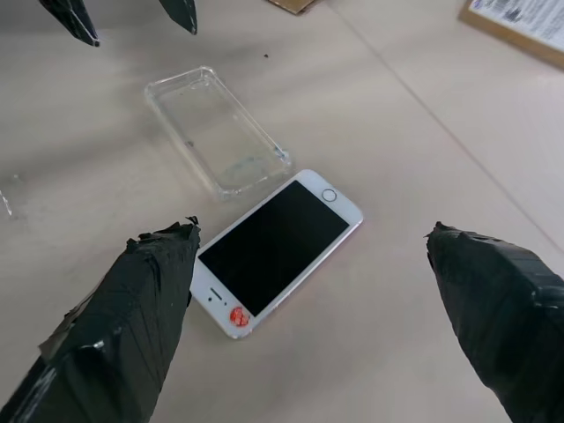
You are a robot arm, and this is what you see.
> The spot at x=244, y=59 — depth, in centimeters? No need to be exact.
30
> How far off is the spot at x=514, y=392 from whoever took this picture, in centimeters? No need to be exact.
7
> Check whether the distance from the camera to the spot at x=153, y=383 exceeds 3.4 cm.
yes
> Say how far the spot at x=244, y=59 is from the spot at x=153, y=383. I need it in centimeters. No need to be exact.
29
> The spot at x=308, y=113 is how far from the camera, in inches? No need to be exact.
11
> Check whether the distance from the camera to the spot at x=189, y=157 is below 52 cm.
yes
